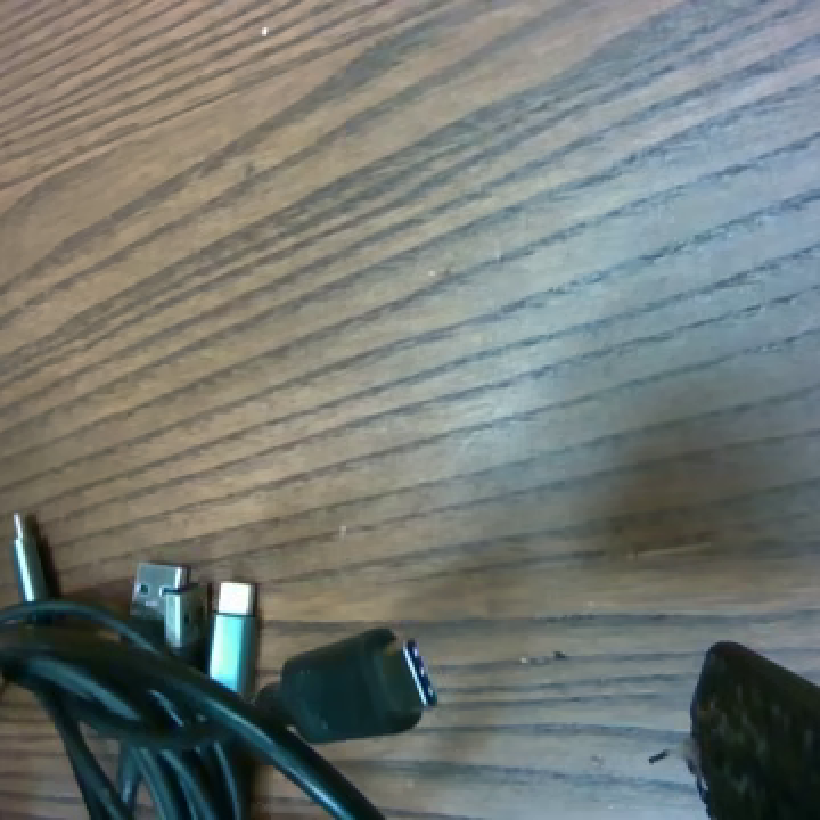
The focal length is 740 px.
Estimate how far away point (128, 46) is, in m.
0.194
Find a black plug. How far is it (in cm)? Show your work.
Pixel: (354, 691)
Edge pixels: (328, 644), (360, 737)
Span in the image = √((360 - 328)² + (737 - 644)²) = 98 px
Physical span ≈ 1.2 cm
Depth = focal length × physical span / span in the image = 740 × 1.2 / 98 = 9.1 cm
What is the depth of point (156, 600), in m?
0.178
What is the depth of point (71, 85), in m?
0.201
